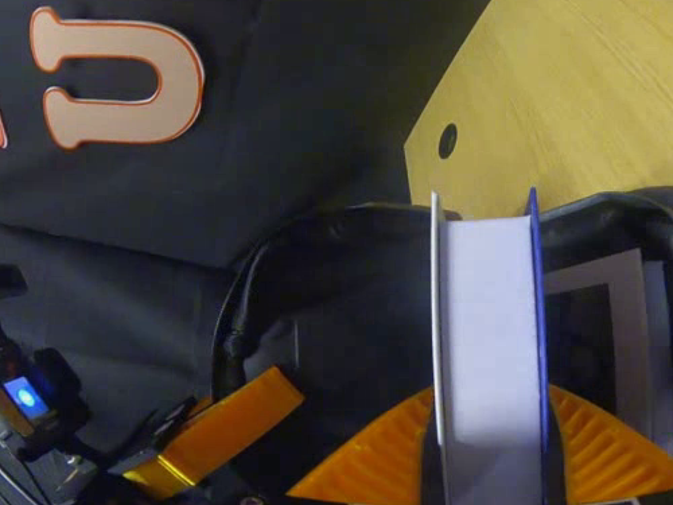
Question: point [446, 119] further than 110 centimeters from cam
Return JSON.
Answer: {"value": false}

